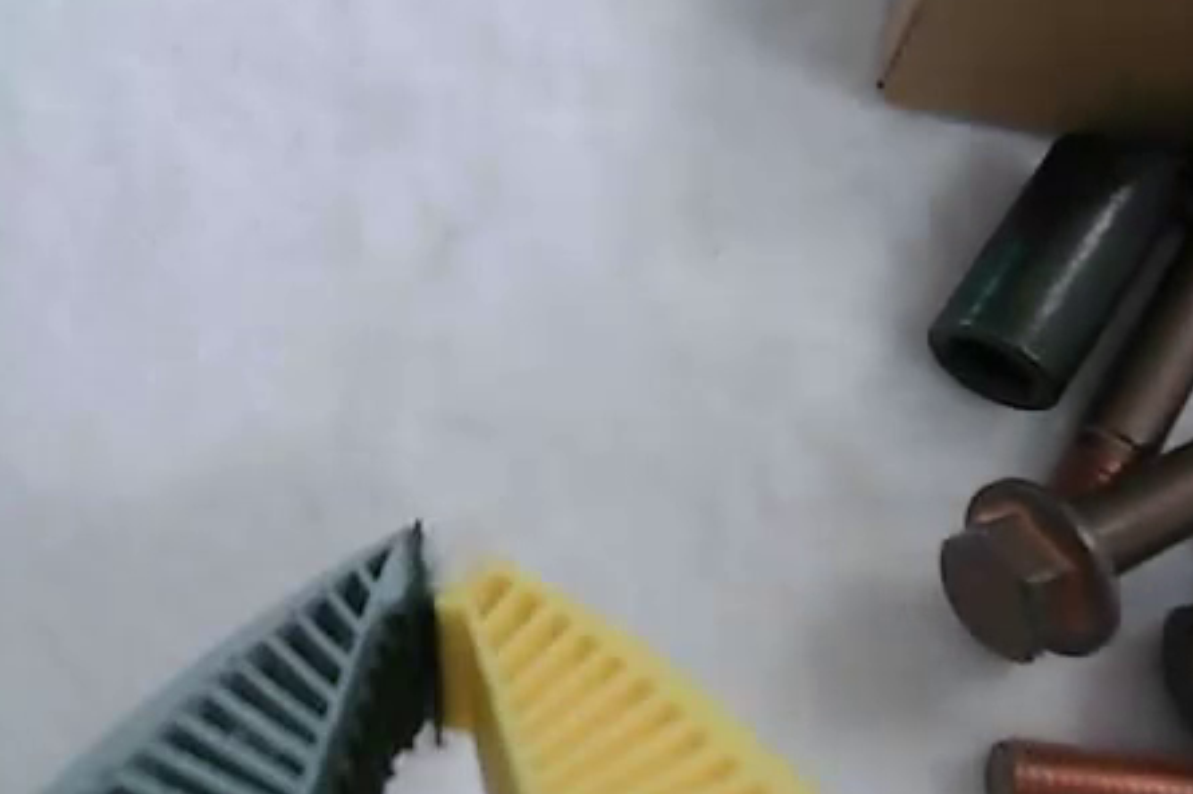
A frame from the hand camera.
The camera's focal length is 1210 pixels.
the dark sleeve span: 4.1 cm
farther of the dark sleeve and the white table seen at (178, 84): the white table
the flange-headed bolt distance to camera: 13.9 cm
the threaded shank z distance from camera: 14.2 cm
